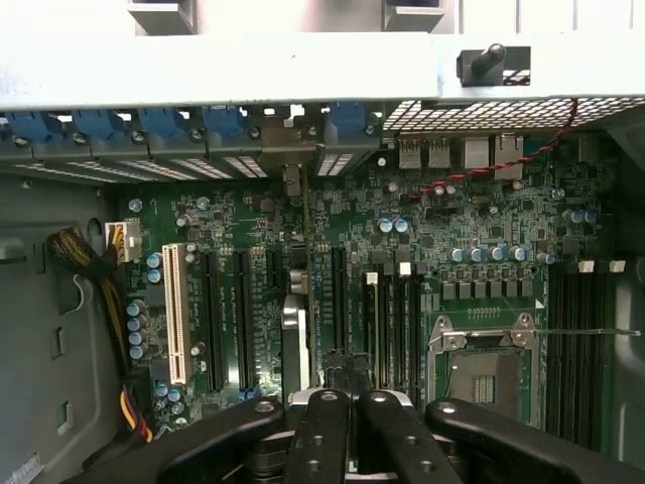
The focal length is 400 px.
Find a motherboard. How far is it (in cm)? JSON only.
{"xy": [350, 286], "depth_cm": 25.6}
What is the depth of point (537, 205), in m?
0.258
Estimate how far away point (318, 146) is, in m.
0.146
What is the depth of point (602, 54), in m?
0.102
